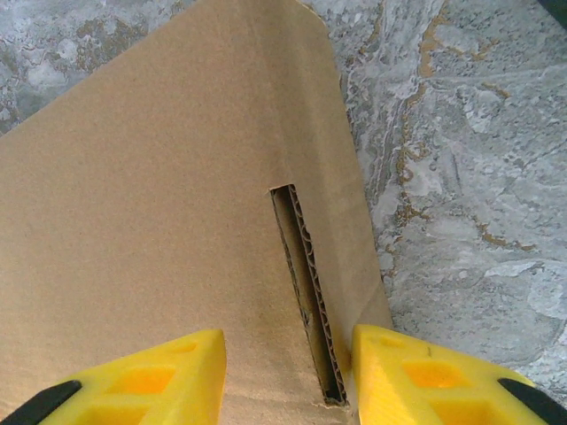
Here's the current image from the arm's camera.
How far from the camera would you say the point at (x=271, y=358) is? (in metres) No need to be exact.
0.11 m
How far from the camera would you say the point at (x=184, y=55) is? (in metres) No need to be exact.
0.10 m
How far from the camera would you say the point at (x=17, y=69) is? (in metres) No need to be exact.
0.22 m
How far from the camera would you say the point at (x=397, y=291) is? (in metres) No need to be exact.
0.13 m
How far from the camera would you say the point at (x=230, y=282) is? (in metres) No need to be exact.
0.11 m
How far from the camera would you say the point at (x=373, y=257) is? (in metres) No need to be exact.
0.13 m
